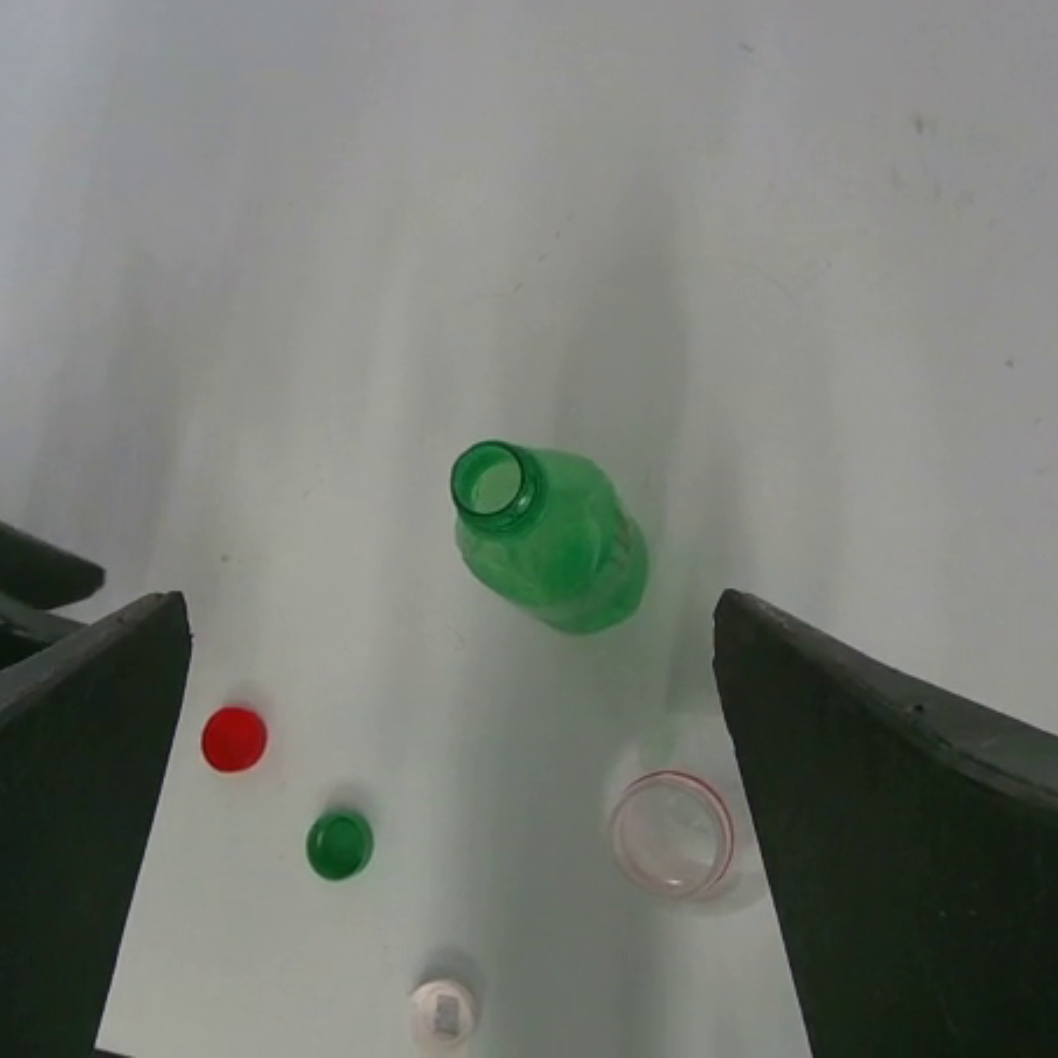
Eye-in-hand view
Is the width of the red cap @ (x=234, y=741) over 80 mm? No.
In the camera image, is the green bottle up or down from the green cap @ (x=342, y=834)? Up.
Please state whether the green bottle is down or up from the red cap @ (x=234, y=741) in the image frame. Up.
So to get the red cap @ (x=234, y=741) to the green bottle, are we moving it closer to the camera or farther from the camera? Closer.
